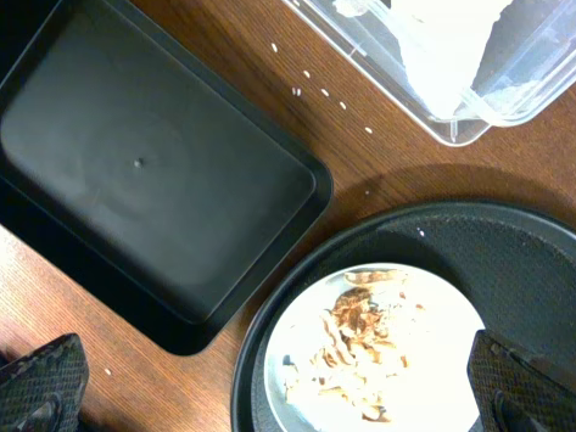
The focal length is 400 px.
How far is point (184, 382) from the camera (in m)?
0.352
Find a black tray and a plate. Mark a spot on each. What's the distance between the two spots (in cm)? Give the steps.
Black tray: at (83, 129), depth: about 32.2 cm
Plate: at (439, 407), depth: about 34.3 cm
Offset in the image plane: about 38.3 cm
Depth offset = 34.3 - 32.2 = 2.1 cm
Distance = sqrt(offset in the image plane^2 + depth offset^2) = sqrt(38.3^2 + 2.1^2) = 38.4 cm
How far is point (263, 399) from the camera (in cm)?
35.0
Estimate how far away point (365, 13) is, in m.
0.294
